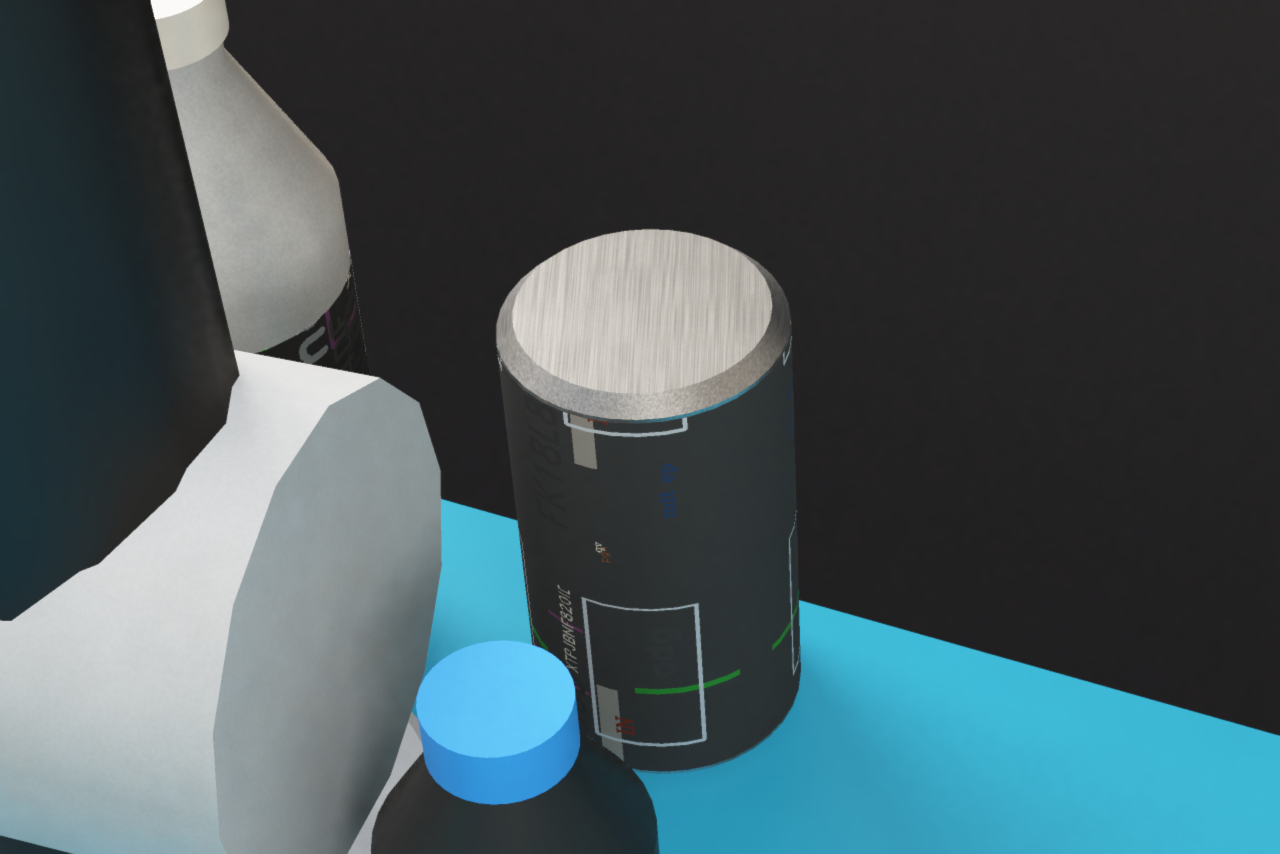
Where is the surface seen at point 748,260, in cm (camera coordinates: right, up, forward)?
(2.5, 3.8, 62.7)

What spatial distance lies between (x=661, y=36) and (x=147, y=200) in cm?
61.4

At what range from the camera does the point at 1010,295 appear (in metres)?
1.081

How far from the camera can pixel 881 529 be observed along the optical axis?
47.06 inches

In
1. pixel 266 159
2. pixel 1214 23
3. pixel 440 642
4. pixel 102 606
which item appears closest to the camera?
pixel 102 606

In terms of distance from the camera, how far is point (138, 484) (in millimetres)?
504

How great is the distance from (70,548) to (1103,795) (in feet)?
0.900

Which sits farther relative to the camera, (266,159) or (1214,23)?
(1214,23)

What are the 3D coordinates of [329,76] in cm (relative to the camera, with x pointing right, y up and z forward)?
(-13.1, 14.8, 116.6)

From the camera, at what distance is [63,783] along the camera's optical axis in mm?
520

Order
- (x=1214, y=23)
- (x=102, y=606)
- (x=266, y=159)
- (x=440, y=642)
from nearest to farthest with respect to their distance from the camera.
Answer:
(x=102, y=606) < (x=266, y=159) < (x=440, y=642) < (x=1214, y=23)

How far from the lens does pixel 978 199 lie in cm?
105.8

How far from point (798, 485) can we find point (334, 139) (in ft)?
0.818

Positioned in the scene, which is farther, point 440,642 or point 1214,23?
point 1214,23

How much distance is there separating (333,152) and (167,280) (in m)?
0.711

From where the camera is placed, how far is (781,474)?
630 millimetres

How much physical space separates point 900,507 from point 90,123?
75.8 centimetres

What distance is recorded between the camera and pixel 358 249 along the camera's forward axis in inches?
48.27

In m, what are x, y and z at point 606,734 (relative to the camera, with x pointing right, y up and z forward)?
(-0.008, -0.074, 0.665)

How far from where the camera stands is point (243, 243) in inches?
23.85

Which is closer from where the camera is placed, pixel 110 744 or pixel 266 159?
pixel 110 744

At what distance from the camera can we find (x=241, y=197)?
23.80 inches

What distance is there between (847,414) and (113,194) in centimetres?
71.5
